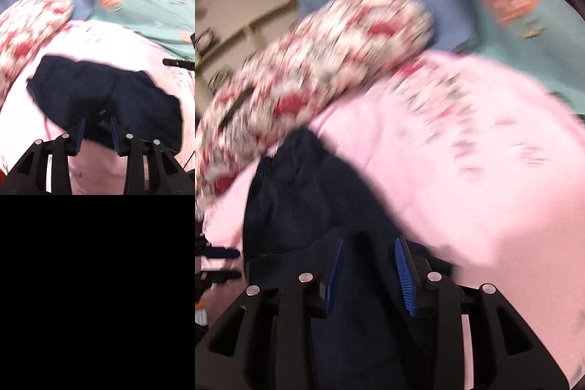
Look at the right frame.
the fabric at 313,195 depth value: 21.5 centimetres
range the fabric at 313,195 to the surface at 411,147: 15.6 centimetres
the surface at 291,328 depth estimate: 4.3 centimetres
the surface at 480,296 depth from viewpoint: 6.6 centimetres
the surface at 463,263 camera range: 17.8 centimetres
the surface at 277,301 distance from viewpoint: 5.9 centimetres
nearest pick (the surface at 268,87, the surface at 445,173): the surface at 445,173
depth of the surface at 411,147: 27.1 centimetres
